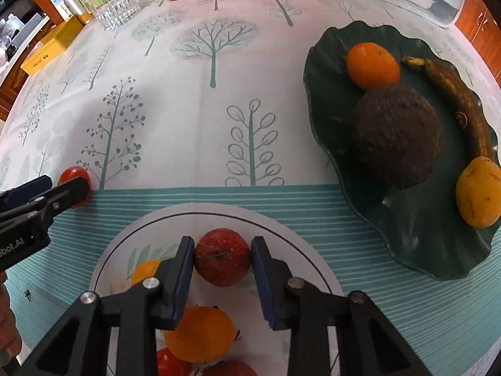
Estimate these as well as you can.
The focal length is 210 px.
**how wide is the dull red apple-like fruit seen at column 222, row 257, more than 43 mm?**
No.

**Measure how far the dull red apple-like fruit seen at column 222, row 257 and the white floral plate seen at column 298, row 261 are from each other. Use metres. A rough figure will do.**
0.05 m or so.

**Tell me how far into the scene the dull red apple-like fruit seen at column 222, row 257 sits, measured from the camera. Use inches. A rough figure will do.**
The depth is 4 in.

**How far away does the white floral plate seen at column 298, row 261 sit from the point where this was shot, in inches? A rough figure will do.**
Around 5 in.

